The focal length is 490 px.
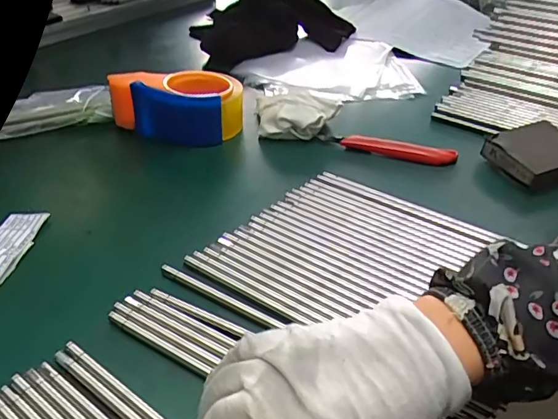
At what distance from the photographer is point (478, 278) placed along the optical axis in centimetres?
25.1

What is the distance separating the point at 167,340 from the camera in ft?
1.098

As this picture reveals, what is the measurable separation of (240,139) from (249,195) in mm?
114

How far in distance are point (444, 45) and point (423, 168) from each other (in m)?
0.337

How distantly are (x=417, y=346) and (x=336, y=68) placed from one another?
1.964 feet

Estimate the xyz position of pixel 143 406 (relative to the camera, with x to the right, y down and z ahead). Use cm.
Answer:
(-8.3, 12.0, 29.7)

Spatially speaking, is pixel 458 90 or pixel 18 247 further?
pixel 458 90

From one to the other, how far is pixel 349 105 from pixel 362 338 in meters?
0.429

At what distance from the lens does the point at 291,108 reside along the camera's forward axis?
20.95 inches

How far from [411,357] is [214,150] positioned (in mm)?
354

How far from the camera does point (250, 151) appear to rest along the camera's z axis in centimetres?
53.5

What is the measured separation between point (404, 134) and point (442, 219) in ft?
0.671

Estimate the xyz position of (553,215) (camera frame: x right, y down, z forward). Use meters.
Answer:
(0.255, 0.005, 0.452)

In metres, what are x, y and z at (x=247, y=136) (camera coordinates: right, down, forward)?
(-0.036, -0.086, 0.570)

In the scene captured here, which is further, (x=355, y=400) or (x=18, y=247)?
(x=18, y=247)

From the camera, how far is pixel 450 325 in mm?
251

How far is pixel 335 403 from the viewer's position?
228 millimetres

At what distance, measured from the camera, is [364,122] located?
62.3cm

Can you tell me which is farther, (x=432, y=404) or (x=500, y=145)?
(x=500, y=145)

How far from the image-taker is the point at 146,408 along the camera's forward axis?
0.972 ft

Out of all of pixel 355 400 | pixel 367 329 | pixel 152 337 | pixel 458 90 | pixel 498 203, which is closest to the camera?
pixel 355 400

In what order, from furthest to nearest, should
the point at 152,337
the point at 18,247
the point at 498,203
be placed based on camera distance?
1. the point at 498,203
2. the point at 18,247
3. the point at 152,337

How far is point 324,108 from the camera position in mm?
545
